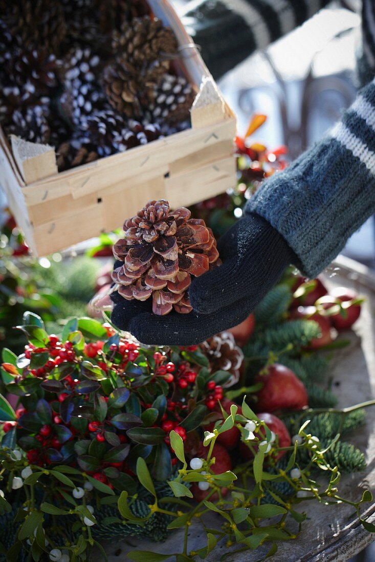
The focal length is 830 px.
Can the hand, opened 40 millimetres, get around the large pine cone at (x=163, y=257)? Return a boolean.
false

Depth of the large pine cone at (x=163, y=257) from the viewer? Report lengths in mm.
691

